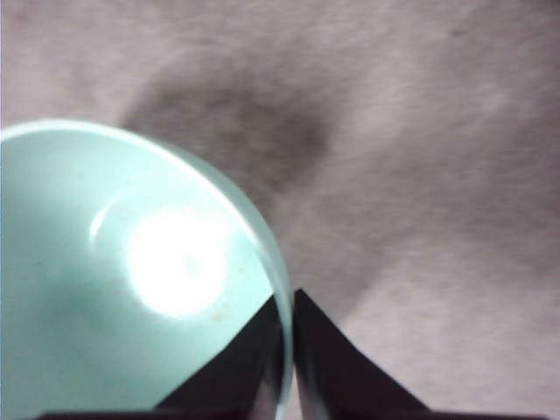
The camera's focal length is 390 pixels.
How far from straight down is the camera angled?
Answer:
17 degrees
